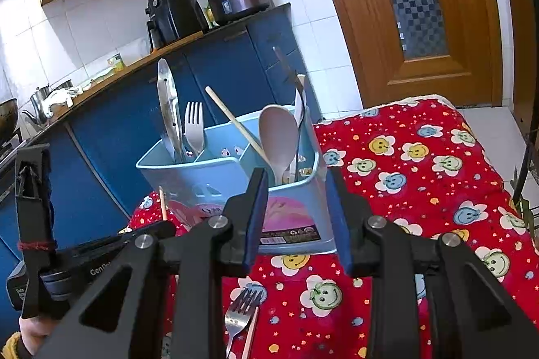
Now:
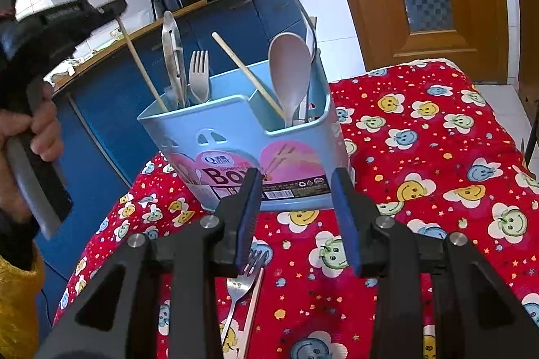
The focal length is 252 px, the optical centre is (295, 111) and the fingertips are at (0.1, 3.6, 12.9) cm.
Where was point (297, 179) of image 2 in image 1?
[288, 228]
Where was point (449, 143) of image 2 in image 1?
[437, 187]
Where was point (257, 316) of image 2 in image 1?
[253, 350]
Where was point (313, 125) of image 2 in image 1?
[302, 184]
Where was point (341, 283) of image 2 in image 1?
[330, 321]
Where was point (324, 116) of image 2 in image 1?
[312, 175]
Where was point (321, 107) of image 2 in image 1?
[310, 163]
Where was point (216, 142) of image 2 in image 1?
[211, 195]
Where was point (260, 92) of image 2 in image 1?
[253, 146]
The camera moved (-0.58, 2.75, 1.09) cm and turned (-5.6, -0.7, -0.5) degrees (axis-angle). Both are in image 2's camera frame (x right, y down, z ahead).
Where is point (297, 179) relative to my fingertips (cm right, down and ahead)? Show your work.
Same point in image 1: (288, 228)
Lens distortion: too large to triangulate
Depth by eye ≈ 21.1 cm
Right of the camera = (x - centre x) * depth / focal length = (297 - 295) * 21.1 / 252 = 0.2 cm
Down from the camera = (y - centre y) * depth / focal length = (179 - 111) * 21.1 / 252 = 5.7 cm
Offset = (right, down, depth) - fingertips = (0.2, 5.7, 21.1) - (0.1, 3.6, 12.9) = (0.1, 2.1, 8.2) cm
Is that point where the fingertips would close? no
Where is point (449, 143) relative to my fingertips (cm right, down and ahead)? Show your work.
Same point in image 1: (437, 187)
Lens distortion: too large to triangulate
Depth by eye ≈ 23.3 cm
Right of the camera ≈ 16.6 cm
Down from the camera ≈ 3.4 cm
Offset = (right, down, depth) - fingertips = (16.6, 3.4, 23.3) - (0.1, 3.6, 12.9) = (16.5, -0.2, 10.4) cm
Is that point where the fingertips would close? no
